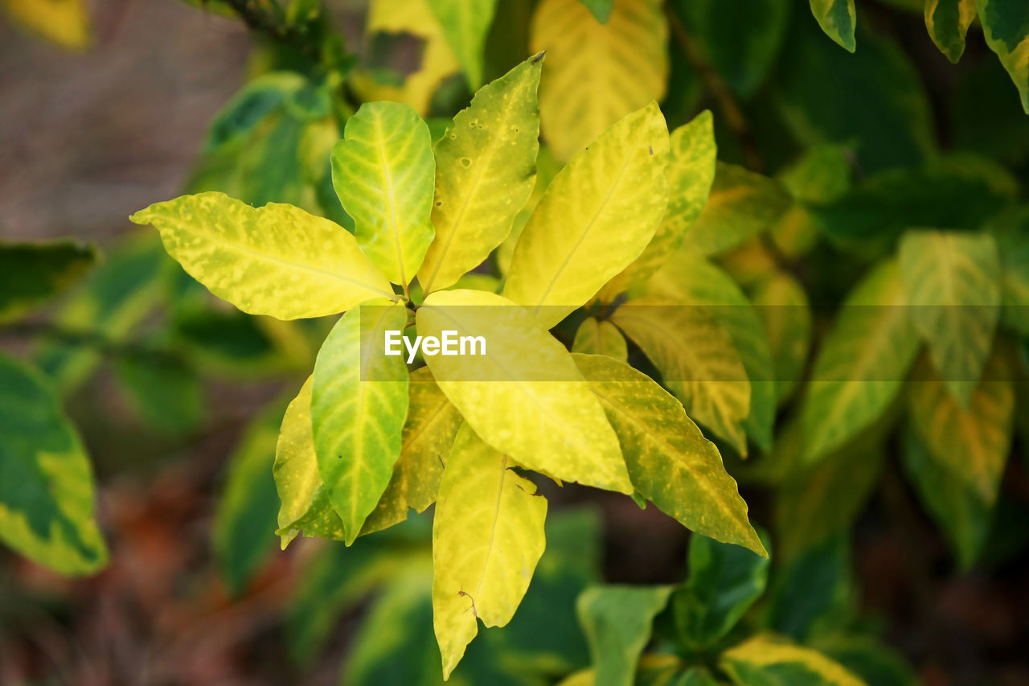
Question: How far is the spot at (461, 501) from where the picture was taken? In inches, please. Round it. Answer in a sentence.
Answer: The camera sees the spot at (461, 501) at a depth of 15 inches.

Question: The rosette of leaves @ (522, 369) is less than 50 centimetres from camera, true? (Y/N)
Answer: Y

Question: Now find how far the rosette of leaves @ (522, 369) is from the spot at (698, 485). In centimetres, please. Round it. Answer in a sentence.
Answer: distance from the spot at (698, 485) to the rosette of leaves @ (522, 369) is roughly 8 centimetres

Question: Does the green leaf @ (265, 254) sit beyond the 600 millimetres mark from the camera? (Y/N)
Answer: N

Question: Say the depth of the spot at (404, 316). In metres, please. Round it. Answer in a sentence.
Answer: The spot at (404, 316) has a depth from the camera of 0.38 metres.

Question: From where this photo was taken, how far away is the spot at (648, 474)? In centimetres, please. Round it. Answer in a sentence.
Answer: The estimated depth of the spot at (648, 474) from the camera is 39 centimetres.

